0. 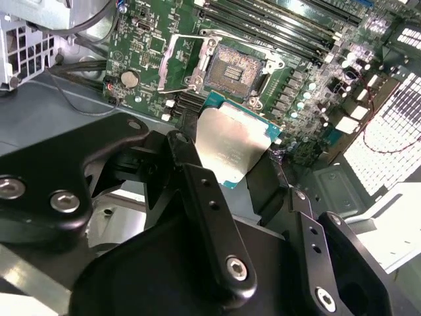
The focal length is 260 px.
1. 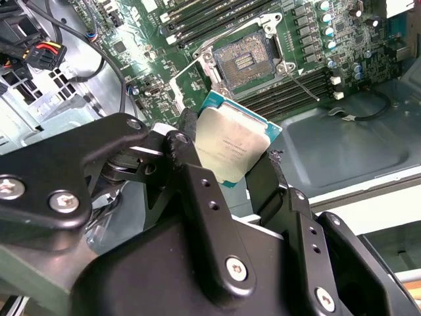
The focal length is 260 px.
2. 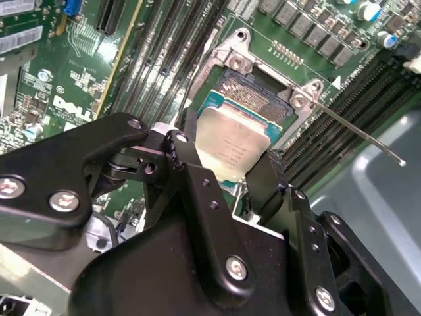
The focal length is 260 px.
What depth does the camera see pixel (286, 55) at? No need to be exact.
Approximately 6 inches

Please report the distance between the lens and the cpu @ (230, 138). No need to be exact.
Approximately 6 inches

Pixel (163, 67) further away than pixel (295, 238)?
Yes

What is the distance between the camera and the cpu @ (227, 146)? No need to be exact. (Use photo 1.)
Approximately 6 inches

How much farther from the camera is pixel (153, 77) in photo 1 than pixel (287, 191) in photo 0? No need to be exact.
8 inches

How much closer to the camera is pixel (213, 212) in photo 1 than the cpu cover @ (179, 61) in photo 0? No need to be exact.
9 inches

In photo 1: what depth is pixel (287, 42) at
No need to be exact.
Approximately 11 inches

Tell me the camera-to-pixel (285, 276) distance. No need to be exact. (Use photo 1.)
Approximately 3 inches

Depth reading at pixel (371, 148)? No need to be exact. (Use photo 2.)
Approximately 7 inches

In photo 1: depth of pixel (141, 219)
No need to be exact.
Approximately 12 inches

